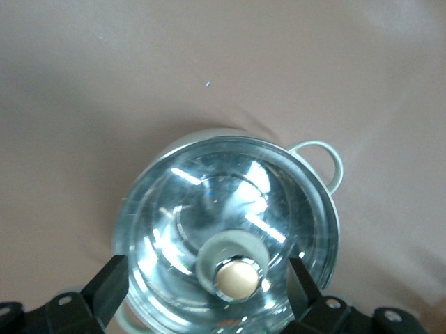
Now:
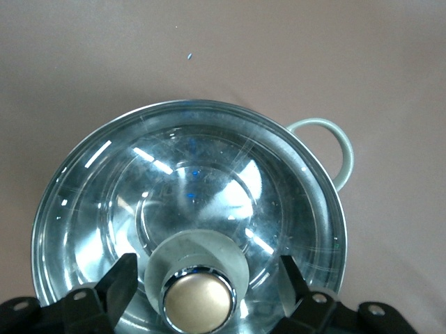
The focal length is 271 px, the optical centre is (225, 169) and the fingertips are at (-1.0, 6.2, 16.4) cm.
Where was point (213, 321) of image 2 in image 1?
[248, 291]
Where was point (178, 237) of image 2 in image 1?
[218, 237]
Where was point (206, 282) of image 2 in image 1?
[241, 266]
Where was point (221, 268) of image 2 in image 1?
[250, 256]
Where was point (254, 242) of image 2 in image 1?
[271, 236]
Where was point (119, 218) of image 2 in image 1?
[162, 222]
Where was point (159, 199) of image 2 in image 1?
[191, 204]
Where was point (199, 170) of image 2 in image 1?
[220, 179]
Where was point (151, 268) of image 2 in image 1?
[200, 259]
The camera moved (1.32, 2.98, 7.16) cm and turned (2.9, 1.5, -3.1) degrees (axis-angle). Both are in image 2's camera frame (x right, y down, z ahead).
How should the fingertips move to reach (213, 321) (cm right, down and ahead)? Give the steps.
Same point in image 1: (248, 291)
Lens distortion: small
With the camera's turn undone = (248, 291) rotated by (-2.9, -1.5, 3.1) degrees = (234, 309)
Parallax in x = 234 − 213 = 21 px
Pixels from centre = 234 − 225 = 9 px
Depth = (focal length × move right − pixels from centre × move ahead) ÷ parallax = (271 × 1.32 − 9 × 7.16) ÷ 21 = (357.72 − 64.44) ÷ 21 = 293.28 ÷ 21 = 14.0 cm
Right of the camera = (x − centre x) × depth ÷ focal length = (213 − 225) × 14.0 ÷ 271 = -0.6 cm
Down from the camera = (y − centre y) × depth ÷ focal length = (321 − 169) × 14.0 ÷ 271 = 7.9 cm
From the fingertips = (right, down, depth) − fingertips = (-0.6, 7.9, 14.0) − (-1.0, 6.2, 16.4) = (0.4, 1.7, -2.4) cm
Would the fingertips close on that exact spot? maybe
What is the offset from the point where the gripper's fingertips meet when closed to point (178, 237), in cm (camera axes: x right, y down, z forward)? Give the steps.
Same point in image 1: (218, 237)
Lens distortion: small
With the camera's turn undone = (218, 237) rotated by (-2.9, -1.5, 3.1) degrees = (207, 251)
Parallax in x = 207 − 178 = 29 px
Pixels from centre = 207 − 225 = -18 px
Depth = (focal length × move right − pixels from centre × move ahead) ÷ parallax = (271 × 1.32 − (-18) × 7.16) ÷ 29 = (357.72 − (-128.88)) ÷ 29 = 486.6 ÷ 29 = 16.8 cm
Right of the camera = (x − centre x) × depth ÷ focal length = (178 − 225) × 16.8 ÷ 271 = -2.9 cm
Down from the camera = (y − centre y) × depth ÷ focal length = (237 − 169) × 16.8 ÷ 271 = 4.2 cm
From the fingertips = (right, down, depth) − fingertips = (-2.9, 4.2, 16.8) − (-1.0, 6.2, 16.4) = (-1.9, -2.0, 0.4) cm
Would the fingertips close on that exact spot? no
